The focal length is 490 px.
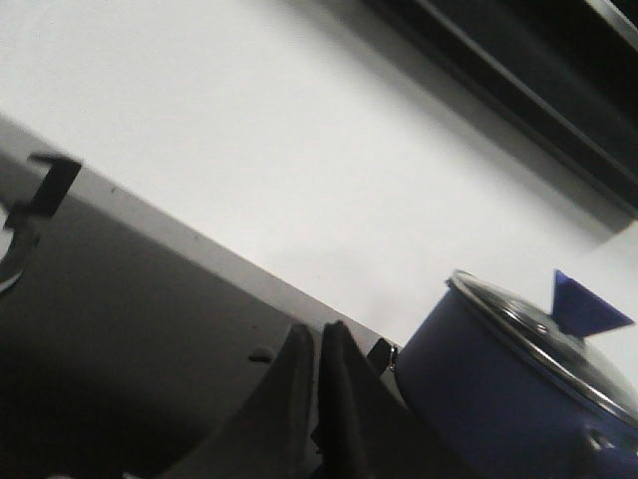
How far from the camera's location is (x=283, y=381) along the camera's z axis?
0.266 ft

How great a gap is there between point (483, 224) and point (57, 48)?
516 mm

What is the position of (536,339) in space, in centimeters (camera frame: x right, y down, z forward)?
(13.3, 7.3, 30.3)

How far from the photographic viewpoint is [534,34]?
0.526 meters

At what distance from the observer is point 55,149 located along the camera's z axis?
53.3 cm

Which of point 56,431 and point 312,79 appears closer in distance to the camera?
point 56,431

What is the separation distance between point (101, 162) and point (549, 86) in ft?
1.615

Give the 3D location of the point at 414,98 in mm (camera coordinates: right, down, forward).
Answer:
(107, -137, 558)

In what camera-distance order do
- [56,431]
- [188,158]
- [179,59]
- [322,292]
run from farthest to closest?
[322,292], [188,158], [179,59], [56,431]

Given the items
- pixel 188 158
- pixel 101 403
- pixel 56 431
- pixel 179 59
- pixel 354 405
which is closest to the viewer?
pixel 354 405

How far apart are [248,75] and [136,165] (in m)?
0.160

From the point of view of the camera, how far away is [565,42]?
538mm

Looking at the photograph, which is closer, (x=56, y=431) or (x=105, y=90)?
(x=56, y=431)

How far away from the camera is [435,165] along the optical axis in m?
0.585

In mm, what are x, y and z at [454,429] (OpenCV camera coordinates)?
(85, 133, 315)

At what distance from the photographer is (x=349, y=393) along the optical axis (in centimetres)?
7.6

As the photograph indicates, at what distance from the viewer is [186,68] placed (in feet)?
1.718

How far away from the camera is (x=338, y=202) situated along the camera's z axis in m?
0.586

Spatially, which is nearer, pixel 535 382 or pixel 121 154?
pixel 535 382

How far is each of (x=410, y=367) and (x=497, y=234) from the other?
0.314 m

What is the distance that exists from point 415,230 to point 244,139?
233 mm

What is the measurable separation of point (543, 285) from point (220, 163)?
0.440 metres

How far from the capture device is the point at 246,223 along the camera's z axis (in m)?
0.583
